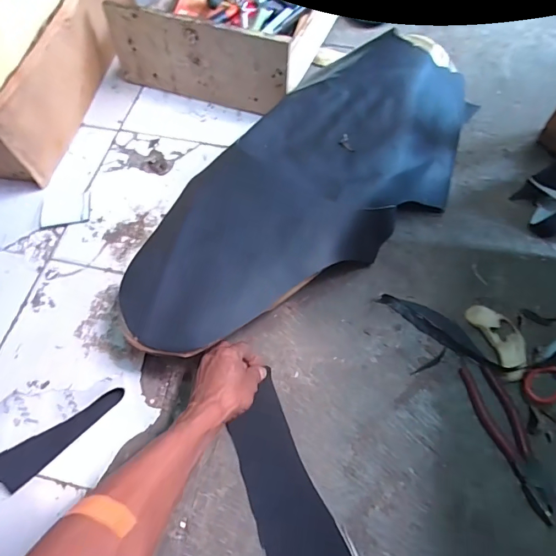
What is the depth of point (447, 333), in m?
0.59
